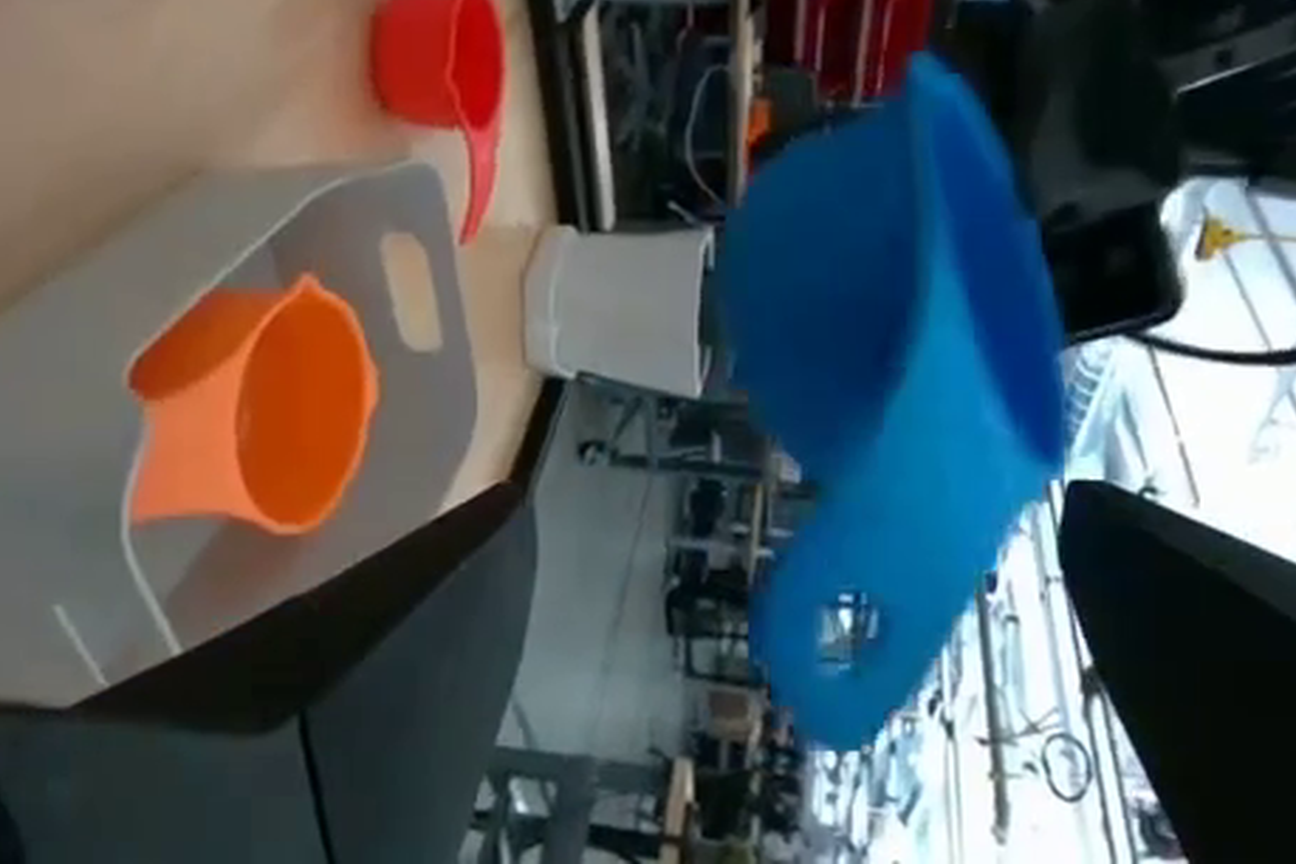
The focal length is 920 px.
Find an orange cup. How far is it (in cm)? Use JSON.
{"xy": [266, 450], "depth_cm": 33.7}
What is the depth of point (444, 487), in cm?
38.2
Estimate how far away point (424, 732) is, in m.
0.075
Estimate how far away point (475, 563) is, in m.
0.085
